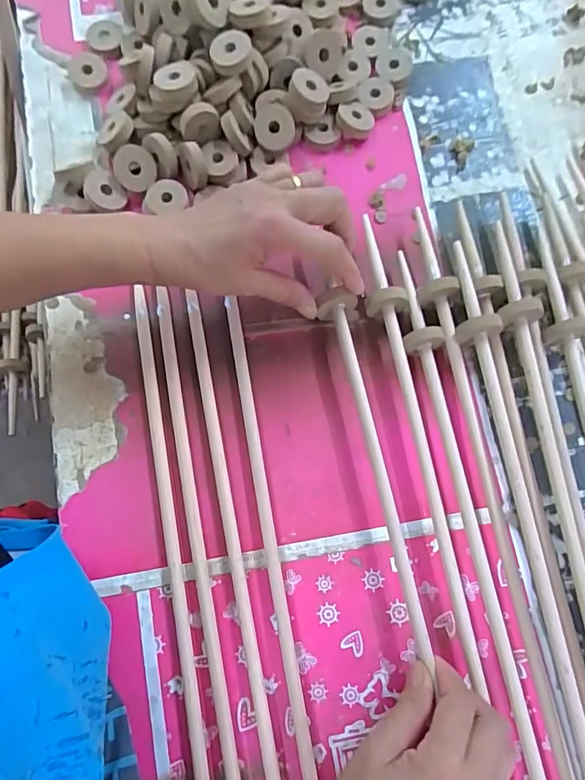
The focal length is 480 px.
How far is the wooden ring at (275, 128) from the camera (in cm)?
42.2
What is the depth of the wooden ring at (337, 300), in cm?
39.1
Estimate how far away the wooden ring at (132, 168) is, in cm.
42.1
